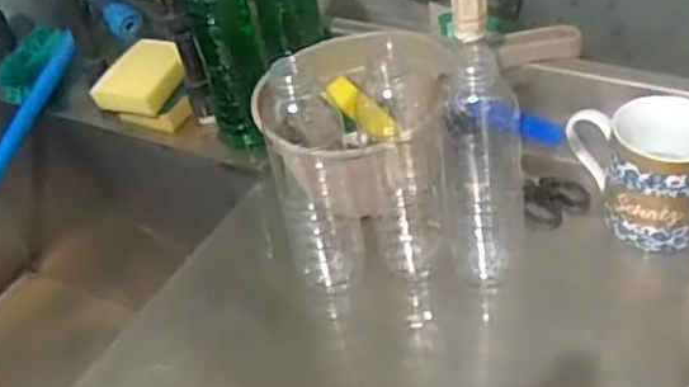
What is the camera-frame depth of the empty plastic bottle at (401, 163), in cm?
64.5
